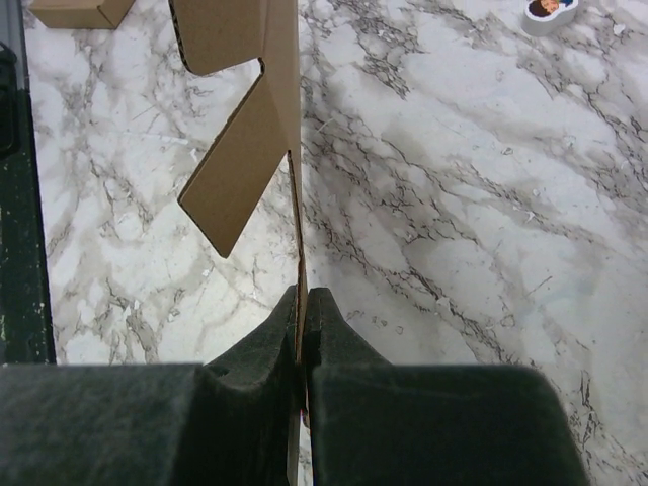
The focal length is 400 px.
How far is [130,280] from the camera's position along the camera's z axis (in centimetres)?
35.4

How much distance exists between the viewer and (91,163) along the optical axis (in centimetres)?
42.6

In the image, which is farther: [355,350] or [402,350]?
[402,350]

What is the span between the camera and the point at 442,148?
33.0cm

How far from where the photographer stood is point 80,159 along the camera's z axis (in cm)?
43.4

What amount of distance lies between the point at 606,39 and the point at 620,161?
0.121 m

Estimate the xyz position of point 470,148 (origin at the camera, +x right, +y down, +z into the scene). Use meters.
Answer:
(0.118, -0.079, 0.323)

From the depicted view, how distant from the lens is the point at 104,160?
1.390ft

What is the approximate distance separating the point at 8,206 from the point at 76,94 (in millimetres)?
156

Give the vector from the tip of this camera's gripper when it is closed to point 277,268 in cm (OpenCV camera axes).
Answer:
(-3.2, 0.1, 17.4)

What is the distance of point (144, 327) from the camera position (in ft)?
1.089

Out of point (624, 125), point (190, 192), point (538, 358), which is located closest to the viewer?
point (190, 192)

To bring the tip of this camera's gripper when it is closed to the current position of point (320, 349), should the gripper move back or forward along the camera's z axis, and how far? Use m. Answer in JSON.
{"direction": "back", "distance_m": 0.063}

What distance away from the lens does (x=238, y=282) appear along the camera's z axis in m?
0.327

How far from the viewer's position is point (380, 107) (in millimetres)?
361

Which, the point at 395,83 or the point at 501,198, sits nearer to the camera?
the point at 501,198

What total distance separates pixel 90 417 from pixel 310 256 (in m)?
0.289

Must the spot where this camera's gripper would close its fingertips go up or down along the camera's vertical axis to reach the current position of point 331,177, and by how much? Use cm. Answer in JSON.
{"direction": "up", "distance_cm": 7.6}

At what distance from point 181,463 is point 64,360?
15.12 inches

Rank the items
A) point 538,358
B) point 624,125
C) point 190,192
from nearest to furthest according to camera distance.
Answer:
point 190,192, point 538,358, point 624,125

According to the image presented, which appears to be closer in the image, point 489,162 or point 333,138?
point 489,162

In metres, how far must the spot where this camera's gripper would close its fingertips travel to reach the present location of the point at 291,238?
0.185

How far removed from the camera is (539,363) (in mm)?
252

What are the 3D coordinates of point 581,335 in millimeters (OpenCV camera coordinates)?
(164, 58, 252)

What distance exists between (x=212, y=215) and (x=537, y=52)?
36.9cm

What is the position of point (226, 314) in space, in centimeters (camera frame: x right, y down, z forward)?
(-8.0, 5.5, 31.8)

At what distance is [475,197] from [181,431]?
30.7cm
